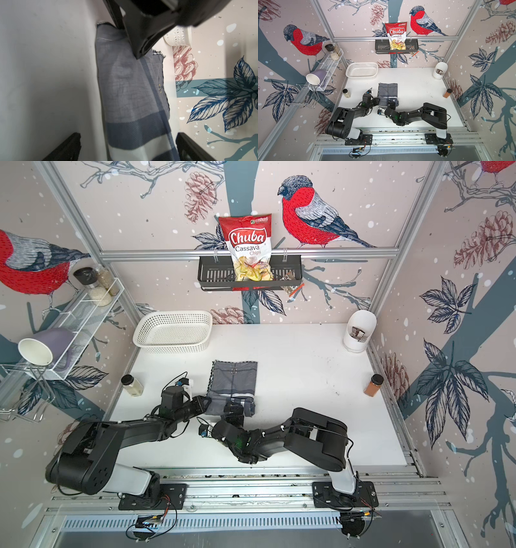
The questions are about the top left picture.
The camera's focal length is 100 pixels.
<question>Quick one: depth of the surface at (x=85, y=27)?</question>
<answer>The depth is 0.104 meters.</answer>
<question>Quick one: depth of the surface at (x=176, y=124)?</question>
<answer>The depth is 0.557 meters.</answer>
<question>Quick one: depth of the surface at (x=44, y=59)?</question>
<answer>The depth is 0.074 meters.</answer>
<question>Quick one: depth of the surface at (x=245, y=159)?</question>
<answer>The depth is 0.470 meters.</answer>
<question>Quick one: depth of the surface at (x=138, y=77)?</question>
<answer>The depth is 0.115 meters.</answer>
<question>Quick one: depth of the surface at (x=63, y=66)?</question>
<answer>The depth is 0.085 meters.</answer>
